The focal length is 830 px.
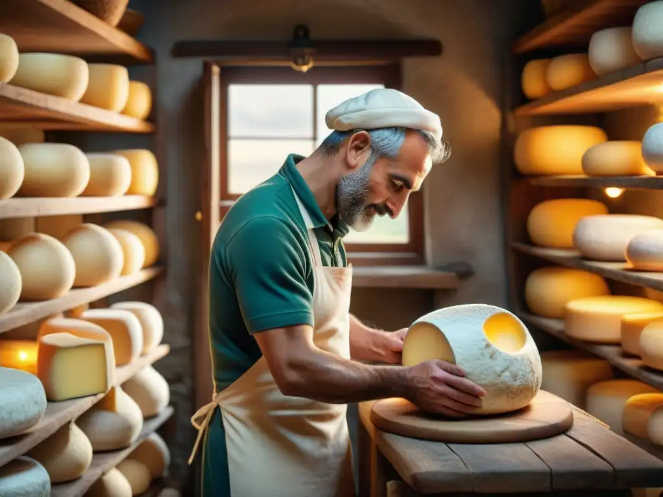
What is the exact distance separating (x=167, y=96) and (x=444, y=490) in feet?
9.47

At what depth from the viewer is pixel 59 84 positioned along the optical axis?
2.81m

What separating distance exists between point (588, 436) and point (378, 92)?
0.95 meters

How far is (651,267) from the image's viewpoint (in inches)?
109

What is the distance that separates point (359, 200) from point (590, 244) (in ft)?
4.77

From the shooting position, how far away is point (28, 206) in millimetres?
2574

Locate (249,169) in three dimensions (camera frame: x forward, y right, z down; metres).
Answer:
(4.19, -0.41, -0.40)

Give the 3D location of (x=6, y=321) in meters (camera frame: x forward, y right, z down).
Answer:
(2.43, -0.95, 0.22)

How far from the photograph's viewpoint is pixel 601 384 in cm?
325

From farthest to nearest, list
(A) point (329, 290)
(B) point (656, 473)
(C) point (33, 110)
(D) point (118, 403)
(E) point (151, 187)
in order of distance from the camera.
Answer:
(E) point (151, 187) → (D) point (118, 403) → (C) point (33, 110) → (A) point (329, 290) → (B) point (656, 473)

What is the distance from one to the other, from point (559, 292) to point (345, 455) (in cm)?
179

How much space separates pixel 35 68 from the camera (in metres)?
2.76

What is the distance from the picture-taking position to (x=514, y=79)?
3.91 meters

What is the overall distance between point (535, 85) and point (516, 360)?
2124 millimetres

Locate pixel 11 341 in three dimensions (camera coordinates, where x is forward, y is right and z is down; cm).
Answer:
(324, -125, 36)

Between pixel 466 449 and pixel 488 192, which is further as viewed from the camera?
pixel 488 192

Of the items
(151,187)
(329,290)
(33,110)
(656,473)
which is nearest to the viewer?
(656,473)

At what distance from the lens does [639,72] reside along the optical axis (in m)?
2.63

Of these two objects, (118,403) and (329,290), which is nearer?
(329,290)

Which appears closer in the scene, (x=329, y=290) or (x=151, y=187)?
(x=329, y=290)

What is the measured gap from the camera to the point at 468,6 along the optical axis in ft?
13.0

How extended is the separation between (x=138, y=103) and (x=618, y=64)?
2049 mm

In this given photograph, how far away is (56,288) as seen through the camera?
9.17 ft
